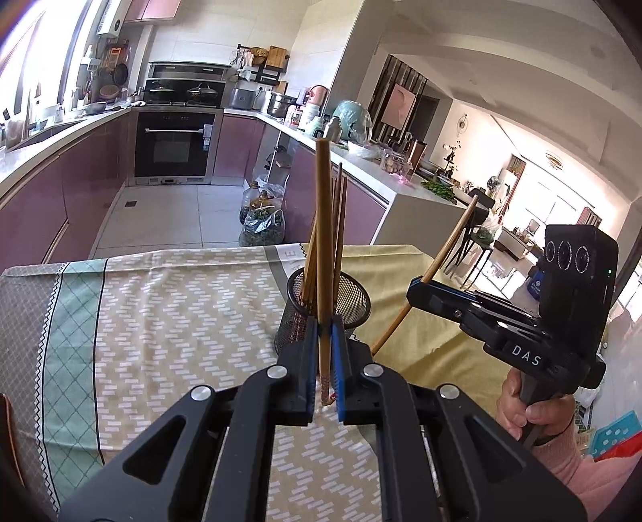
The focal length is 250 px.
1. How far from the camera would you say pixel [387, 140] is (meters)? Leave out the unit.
3.381
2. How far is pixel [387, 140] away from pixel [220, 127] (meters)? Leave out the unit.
2.506
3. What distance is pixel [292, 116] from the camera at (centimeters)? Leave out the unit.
170.4
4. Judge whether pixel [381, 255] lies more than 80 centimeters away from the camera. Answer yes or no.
no
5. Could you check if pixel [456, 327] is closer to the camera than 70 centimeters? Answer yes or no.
yes
